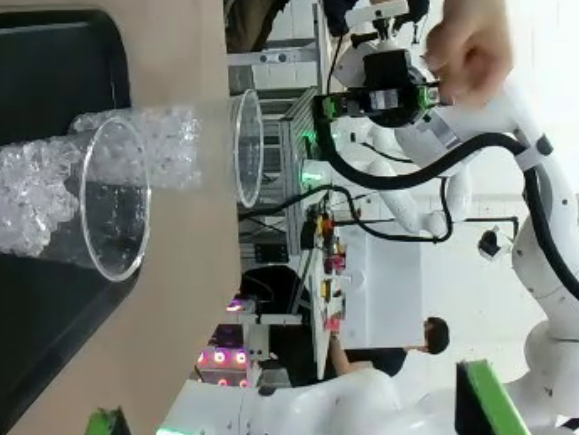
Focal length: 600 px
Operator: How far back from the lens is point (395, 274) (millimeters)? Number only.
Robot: 2734
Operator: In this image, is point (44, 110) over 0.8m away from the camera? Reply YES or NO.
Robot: NO
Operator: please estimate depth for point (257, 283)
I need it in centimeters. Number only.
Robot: 311.1
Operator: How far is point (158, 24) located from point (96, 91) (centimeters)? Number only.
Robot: 17.5
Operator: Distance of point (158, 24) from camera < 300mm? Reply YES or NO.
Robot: NO
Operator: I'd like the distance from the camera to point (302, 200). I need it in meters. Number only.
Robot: 2.501
